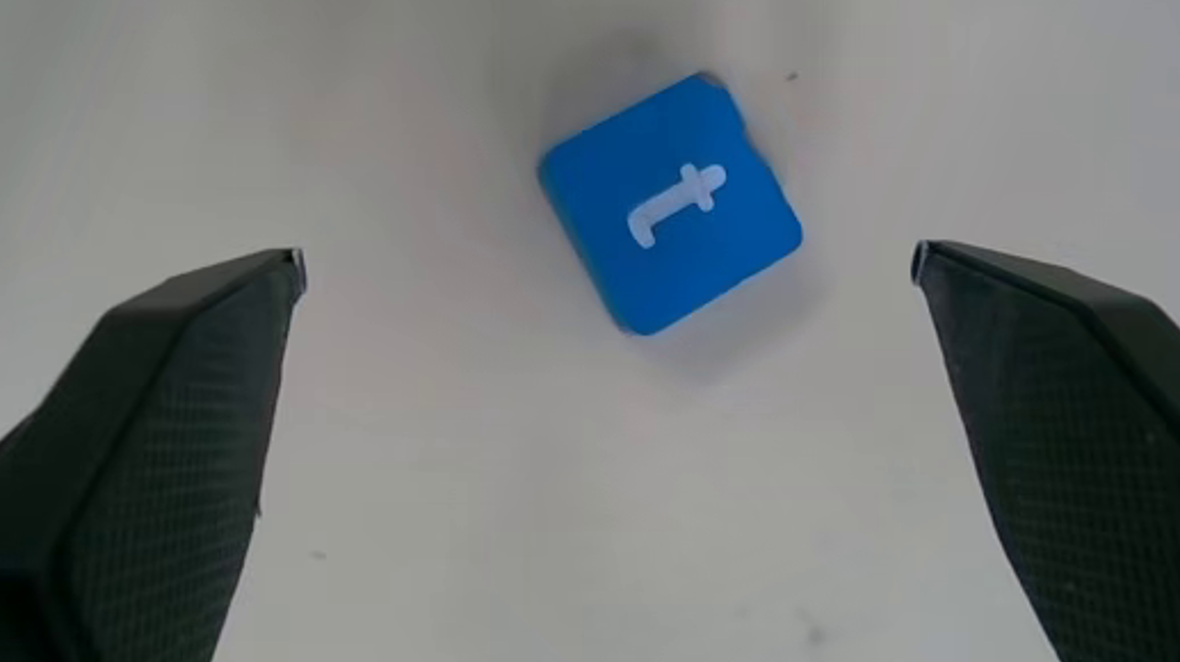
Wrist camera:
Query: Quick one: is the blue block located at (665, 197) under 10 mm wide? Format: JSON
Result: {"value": false}
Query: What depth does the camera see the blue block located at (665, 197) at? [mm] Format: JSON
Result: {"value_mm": 145}
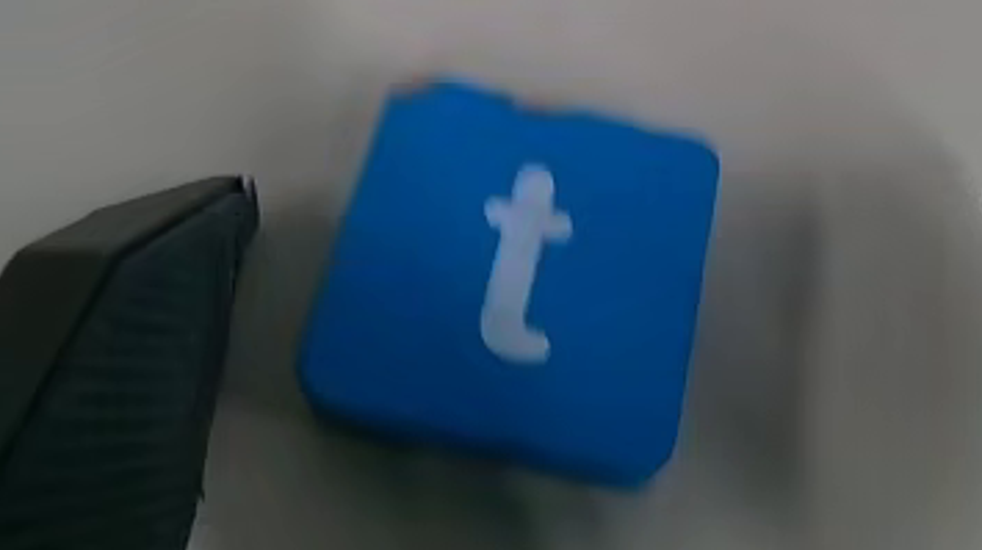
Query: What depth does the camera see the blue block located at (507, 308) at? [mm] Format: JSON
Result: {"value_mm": 96}
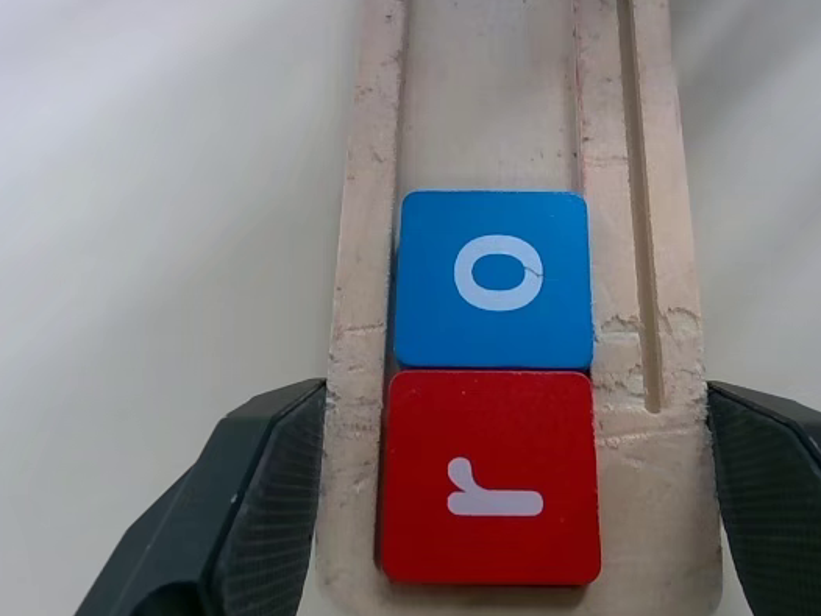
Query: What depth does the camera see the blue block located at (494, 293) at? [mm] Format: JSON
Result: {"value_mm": 101}
